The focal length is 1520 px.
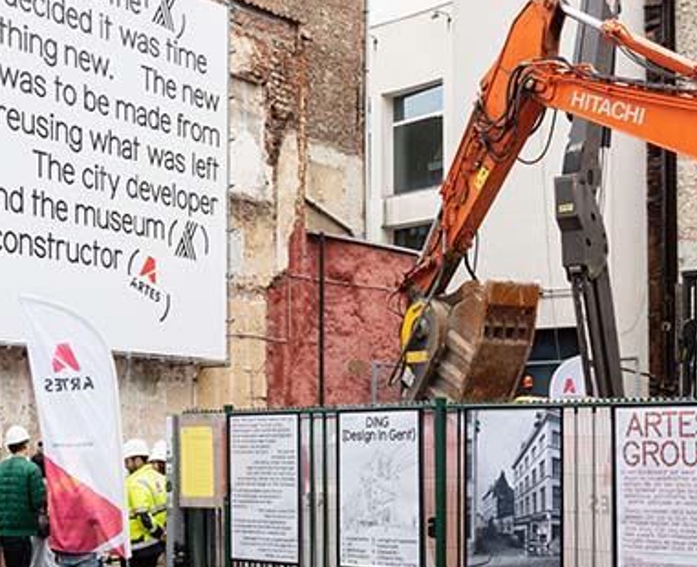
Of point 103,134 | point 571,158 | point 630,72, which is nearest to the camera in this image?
point 571,158

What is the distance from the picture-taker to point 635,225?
3102cm

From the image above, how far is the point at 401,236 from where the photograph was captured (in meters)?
40.0

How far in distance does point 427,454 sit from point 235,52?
15.7m

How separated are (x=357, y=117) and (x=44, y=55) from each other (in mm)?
18378

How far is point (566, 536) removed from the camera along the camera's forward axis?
10138 millimetres

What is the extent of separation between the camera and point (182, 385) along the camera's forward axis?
23951 mm

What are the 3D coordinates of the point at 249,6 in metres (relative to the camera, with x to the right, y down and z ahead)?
(-1.70, -4.78, 26.17)

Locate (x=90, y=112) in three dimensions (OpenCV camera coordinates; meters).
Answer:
(-3.57, -2.37, 21.16)

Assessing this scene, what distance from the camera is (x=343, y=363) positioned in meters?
28.2

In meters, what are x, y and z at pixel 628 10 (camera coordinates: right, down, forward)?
(5.76, -5.63, 30.94)

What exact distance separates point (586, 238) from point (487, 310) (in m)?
1.22

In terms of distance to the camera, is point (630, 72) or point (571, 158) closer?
point (571, 158)

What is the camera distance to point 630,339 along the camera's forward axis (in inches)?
1212

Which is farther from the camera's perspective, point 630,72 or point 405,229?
point 405,229

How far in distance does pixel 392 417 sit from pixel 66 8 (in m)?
11.8

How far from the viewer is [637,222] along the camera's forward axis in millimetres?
31034

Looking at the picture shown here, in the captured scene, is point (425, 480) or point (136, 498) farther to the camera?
point (136, 498)

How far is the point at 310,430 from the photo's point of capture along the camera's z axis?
1167 cm

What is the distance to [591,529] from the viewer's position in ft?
32.8

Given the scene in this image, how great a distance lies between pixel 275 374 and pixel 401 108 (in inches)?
630

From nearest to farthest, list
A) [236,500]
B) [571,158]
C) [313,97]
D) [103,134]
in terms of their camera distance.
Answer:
[236,500]
[571,158]
[103,134]
[313,97]

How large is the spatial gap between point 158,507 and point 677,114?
6.02 meters
